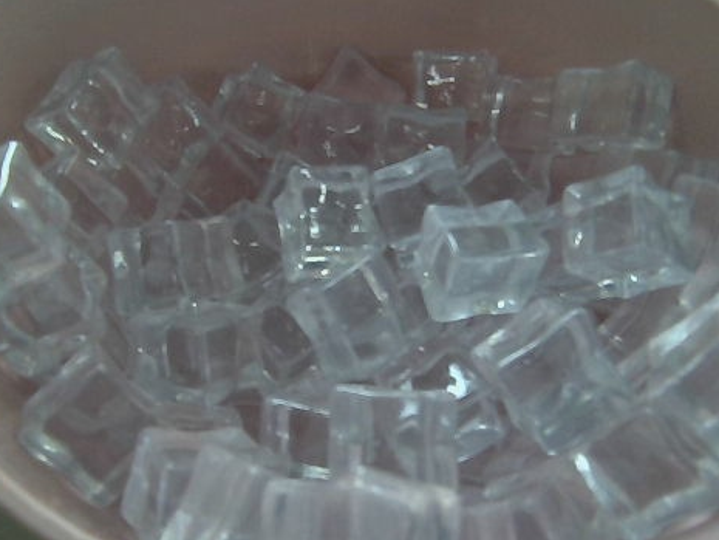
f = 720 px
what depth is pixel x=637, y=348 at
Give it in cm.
about 16.8 cm
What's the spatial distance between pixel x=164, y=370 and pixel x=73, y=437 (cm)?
about 3.1 cm
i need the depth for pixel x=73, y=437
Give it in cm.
about 14.9 cm
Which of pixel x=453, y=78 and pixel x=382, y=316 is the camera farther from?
pixel x=453, y=78
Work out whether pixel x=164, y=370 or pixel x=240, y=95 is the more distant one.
pixel x=240, y=95
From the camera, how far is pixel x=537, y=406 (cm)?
about 16.4 cm
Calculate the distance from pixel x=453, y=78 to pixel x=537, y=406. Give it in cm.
about 11.4 cm
